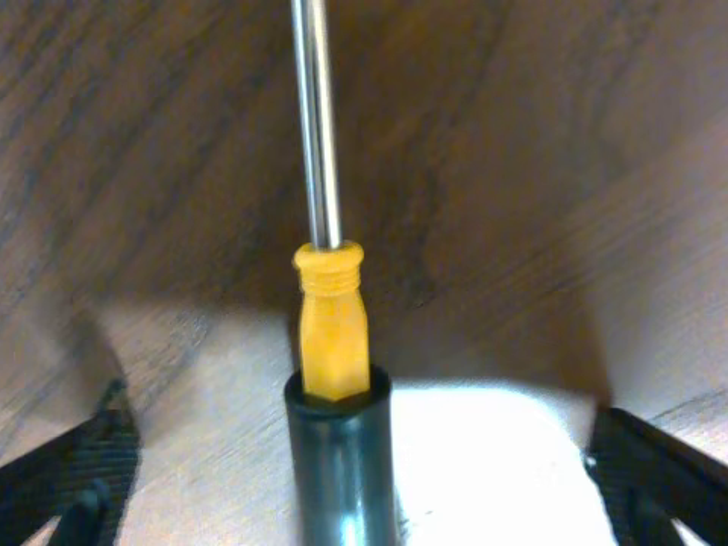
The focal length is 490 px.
Q1. If I wanted my jaws lined up with the screwdriver at x=338, y=389, how far would I slide sideways? Roughly is fine. Spell it out.
A1. Left three millimetres.

Q2. For the tool to point directly at the screwdriver at x=338, y=389, does it move up or down in the camera picture?
A2. Up.

Q3. Estimate the camera's range to the screwdriver at x=338, y=389. Roughly is fine. Spell it out.
A3. Seventy-four millimetres.

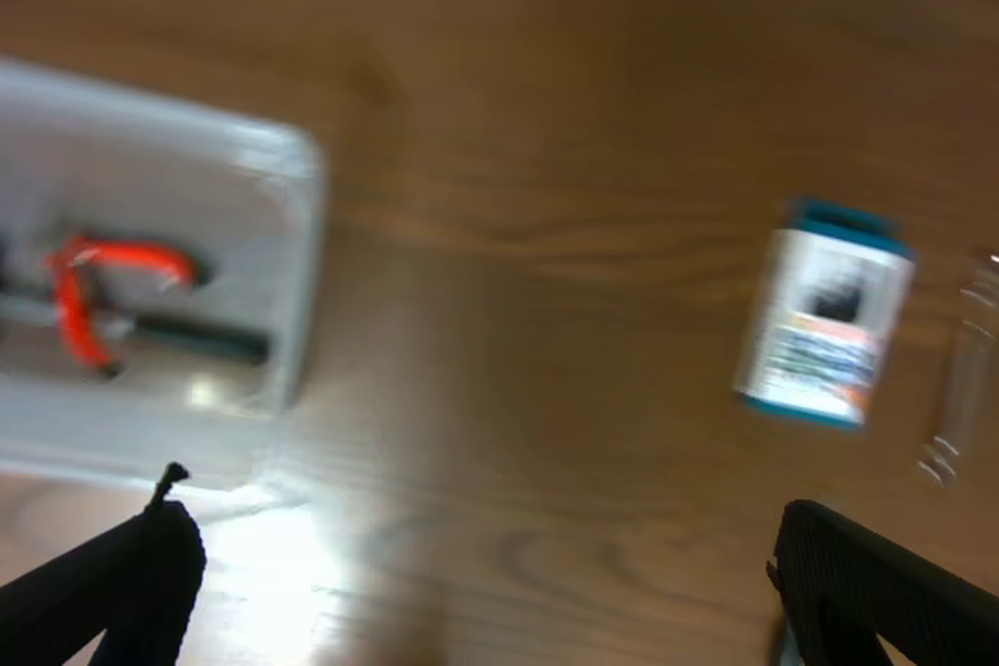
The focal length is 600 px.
Q4. If I wanted my jaws lined up with the red pliers, how far would I slide sideways? Roughly is fine. Spell it out.
A4. Left two hundred fifty millimetres.

Q5. Estimate the camera's range to the red pliers. Roughly is fine. Spell it out.
A5. Three hundred seventy millimetres.

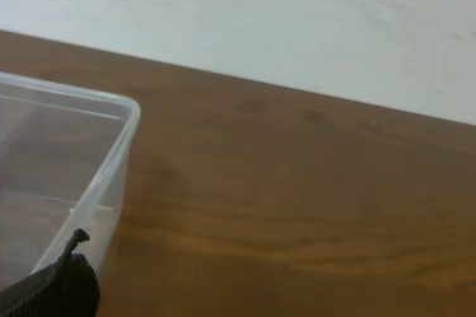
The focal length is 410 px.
Q6. If I wanted my jaws lined up with the container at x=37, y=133, how far would I slide sideways? Roughly is fine. Spell it out.
A6. Left one hundred eighty-five millimetres.

Q7. Estimate the camera's range to the container. Roughly is fine. Spell it out.
A7. Two hundred ninety-nine millimetres.

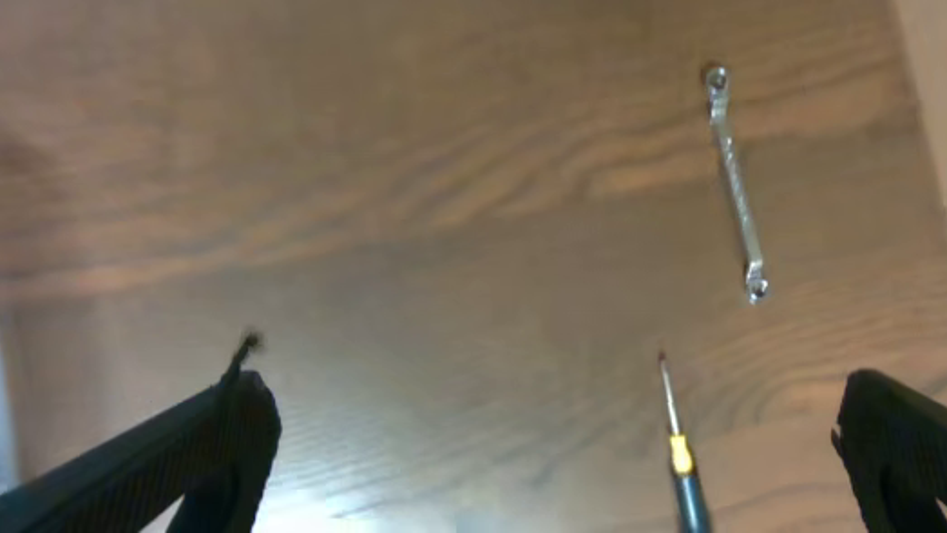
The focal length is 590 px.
Q8. If I wanted my jaws lined up with the silver wrench, how far would I slide sideways? Roughly is fine. Spell it out.
A8. Right one hundred fifteen millimetres.

Q9. Estimate the camera's range to the silver wrench. Roughly is fine. Spell it out.
A9. Four hundred twenty-two millimetres.

